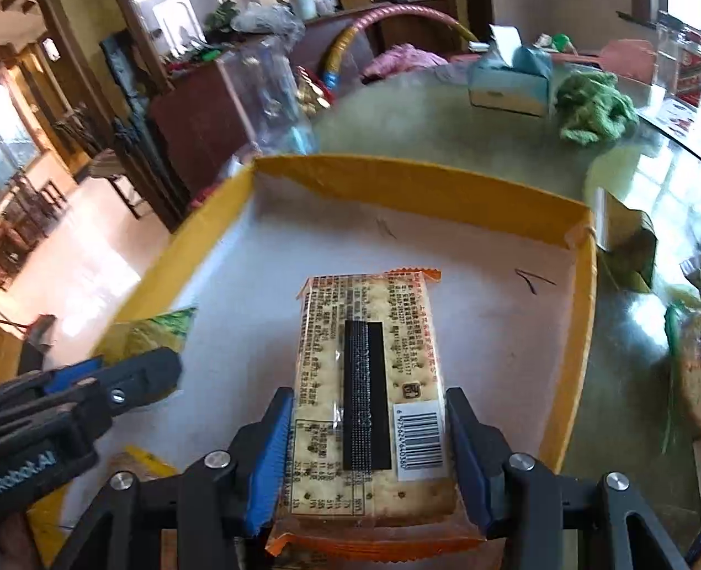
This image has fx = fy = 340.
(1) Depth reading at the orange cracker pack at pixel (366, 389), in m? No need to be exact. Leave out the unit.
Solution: 0.11
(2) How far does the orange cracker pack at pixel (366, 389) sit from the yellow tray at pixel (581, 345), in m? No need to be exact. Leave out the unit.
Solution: 0.08
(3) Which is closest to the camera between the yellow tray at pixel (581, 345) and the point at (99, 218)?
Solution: yellow tray at pixel (581, 345)
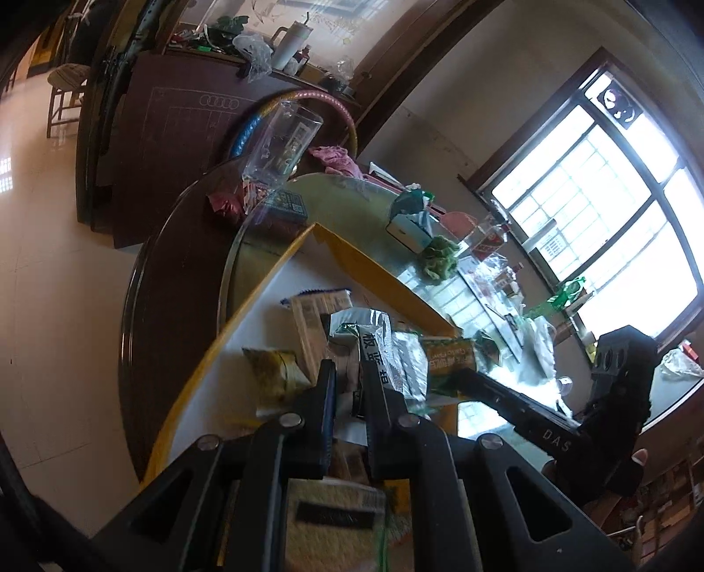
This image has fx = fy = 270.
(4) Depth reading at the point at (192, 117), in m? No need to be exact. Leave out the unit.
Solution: 0.77
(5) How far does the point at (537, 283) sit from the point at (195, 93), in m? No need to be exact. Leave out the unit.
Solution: 2.10
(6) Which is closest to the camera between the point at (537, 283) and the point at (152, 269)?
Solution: point at (152, 269)
